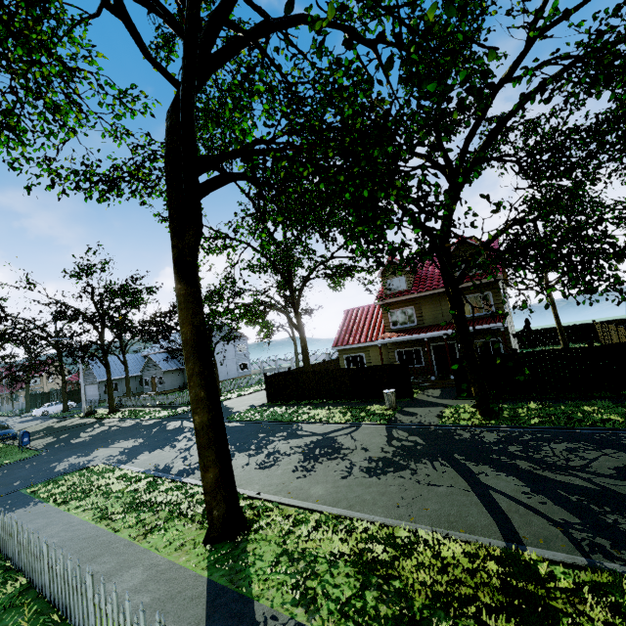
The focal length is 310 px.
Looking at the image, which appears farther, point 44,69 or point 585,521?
point 44,69

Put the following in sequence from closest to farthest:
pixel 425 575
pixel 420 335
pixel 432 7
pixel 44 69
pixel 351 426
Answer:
pixel 432 7, pixel 425 575, pixel 44 69, pixel 351 426, pixel 420 335

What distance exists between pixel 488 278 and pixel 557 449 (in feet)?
19.5

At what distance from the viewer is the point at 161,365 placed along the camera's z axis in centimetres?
4488

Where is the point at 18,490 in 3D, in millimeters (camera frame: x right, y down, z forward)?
(-11932, 7183, 12664)

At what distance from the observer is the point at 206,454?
7227 mm

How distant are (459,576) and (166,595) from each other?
4.96 m

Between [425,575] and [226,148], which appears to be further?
[226,148]

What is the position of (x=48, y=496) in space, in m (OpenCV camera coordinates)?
(-9.66, 6.70, 11.43)

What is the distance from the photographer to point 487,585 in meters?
4.75

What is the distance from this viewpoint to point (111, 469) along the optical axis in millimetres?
13414

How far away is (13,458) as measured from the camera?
18750 mm

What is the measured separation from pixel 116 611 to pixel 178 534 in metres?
3.52

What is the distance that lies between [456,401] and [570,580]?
11.8 meters

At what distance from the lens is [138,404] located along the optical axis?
3500cm

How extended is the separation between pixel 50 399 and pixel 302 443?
57700 millimetres

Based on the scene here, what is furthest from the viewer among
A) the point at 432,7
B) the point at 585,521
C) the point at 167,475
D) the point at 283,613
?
the point at 167,475

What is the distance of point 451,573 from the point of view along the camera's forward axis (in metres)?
5.04

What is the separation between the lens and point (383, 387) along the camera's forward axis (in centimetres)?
1905

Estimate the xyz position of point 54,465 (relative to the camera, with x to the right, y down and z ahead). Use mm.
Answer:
(-13057, 7676, 15797)

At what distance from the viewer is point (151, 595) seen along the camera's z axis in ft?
18.2

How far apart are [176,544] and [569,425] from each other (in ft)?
40.7

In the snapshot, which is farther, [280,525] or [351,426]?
[351,426]
